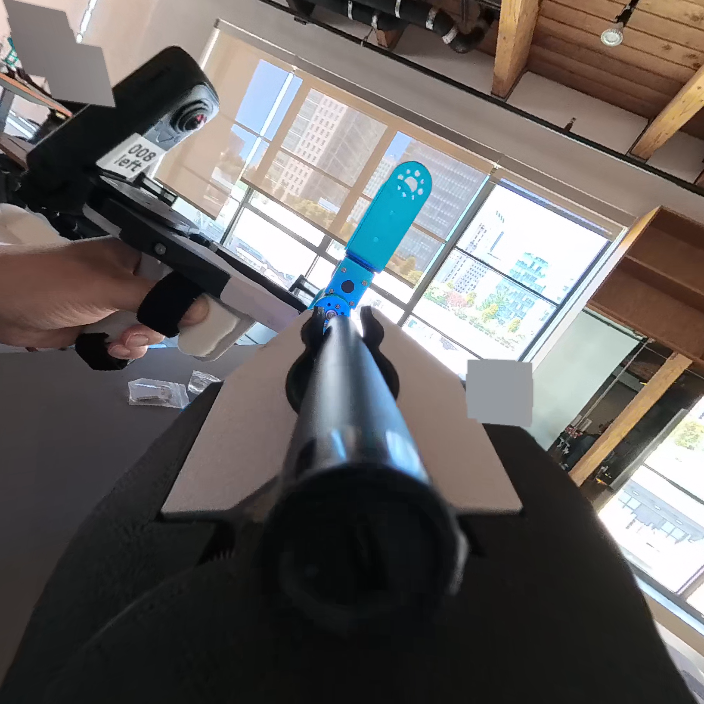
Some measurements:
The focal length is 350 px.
> How far does the camera sit from the spot at (631, 154)? [feet]
Around 8.9 ft.
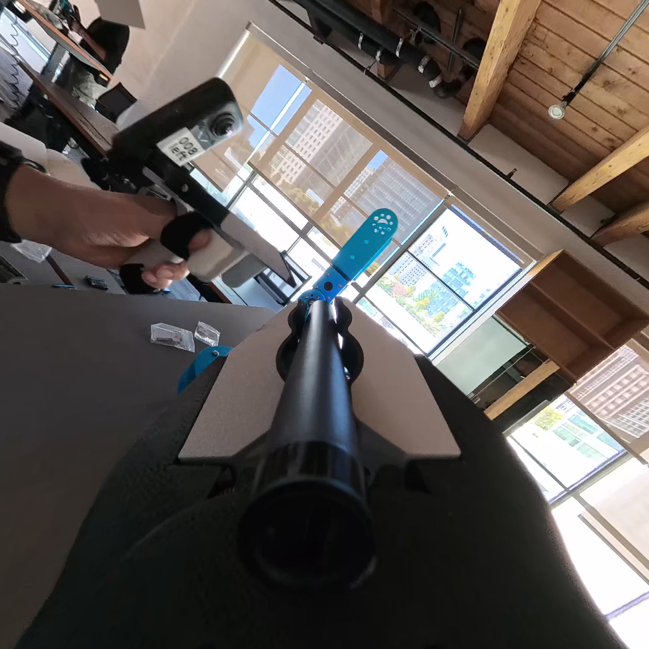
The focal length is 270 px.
> How far does the camera sit from the spot at (50, 106)? [feet]
Around 7.0 ft.
